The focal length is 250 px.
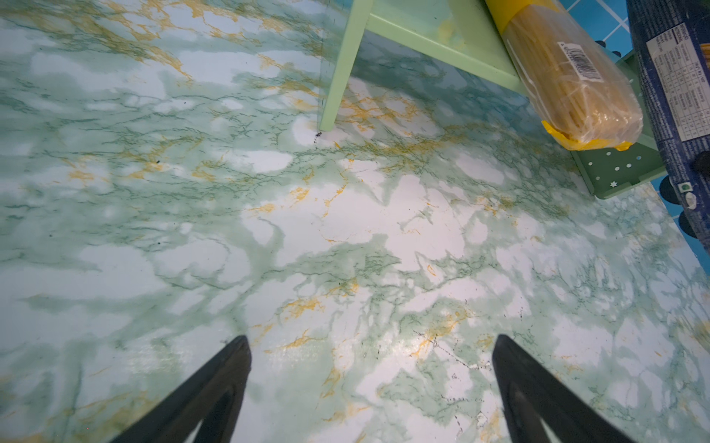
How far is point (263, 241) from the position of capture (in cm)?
20.1

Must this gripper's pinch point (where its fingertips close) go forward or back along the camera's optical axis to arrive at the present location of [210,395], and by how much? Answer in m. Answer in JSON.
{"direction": "back", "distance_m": 0.020}

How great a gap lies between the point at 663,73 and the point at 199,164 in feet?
1.40

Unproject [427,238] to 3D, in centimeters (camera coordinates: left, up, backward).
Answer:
(-6.0, -3.3, -26.5)

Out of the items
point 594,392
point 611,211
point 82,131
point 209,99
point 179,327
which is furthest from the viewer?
point 611,211

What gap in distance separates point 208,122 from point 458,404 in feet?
1.04

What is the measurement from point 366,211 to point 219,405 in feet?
0.60

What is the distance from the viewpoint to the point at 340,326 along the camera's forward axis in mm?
197

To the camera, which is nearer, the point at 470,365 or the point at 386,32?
the point at 386,32

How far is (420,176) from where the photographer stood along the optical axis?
29.9 cm

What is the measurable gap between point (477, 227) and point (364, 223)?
14.6 cm

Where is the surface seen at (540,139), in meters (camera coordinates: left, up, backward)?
(-0.309, 0.113, -0.456)

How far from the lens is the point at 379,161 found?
28.4 cm

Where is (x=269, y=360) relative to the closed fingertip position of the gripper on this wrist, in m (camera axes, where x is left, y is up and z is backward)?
(0.069, -0.049, -0.077)

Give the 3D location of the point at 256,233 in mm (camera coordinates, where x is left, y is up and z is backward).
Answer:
(93, -21, -202)

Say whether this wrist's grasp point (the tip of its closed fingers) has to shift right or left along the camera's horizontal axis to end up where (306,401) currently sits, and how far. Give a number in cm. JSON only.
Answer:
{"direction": "left", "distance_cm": 4.3}

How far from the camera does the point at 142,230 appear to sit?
6.83 inches

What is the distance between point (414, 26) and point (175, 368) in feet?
0.86

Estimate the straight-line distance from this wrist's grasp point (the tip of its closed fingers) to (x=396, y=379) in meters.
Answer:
0.13

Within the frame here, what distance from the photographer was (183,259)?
175mm

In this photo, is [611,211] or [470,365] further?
[611,211]

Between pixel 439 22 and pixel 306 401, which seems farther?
pixel 439 22

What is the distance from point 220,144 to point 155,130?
0.05 metres

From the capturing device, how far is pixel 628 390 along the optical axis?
28.3 centimetres

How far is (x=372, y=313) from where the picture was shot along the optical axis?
0.690 feet

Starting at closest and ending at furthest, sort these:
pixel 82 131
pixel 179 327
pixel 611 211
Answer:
pixel 179 327 → pixel 82 131 → pixel 611 211

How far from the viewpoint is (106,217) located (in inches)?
6.64
